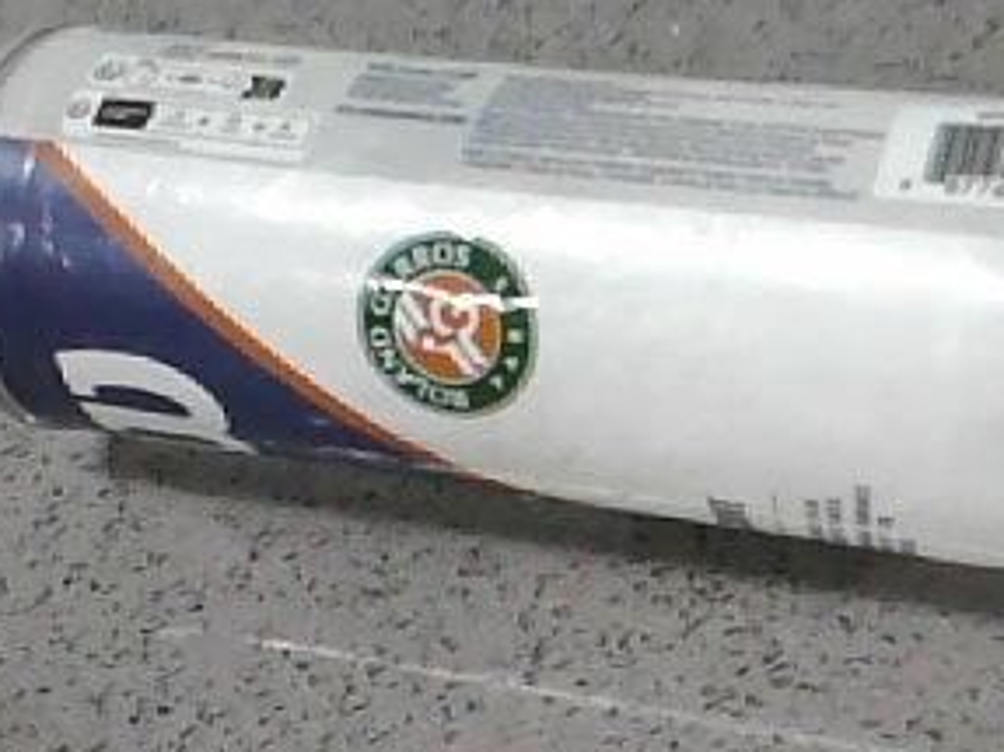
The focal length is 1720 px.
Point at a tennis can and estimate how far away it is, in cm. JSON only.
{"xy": [925, 327], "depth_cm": 25.7}
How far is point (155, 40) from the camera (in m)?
0.31
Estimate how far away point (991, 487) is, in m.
0.26
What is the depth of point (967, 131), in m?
0.27
